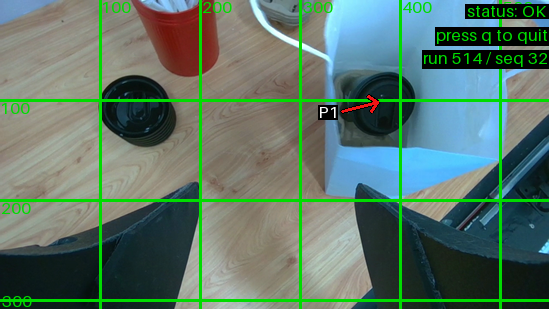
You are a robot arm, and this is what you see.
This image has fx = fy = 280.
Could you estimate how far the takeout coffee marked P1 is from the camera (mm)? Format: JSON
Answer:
{"answer_mm": 385}
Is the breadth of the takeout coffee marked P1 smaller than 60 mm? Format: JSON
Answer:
{"answer": false}
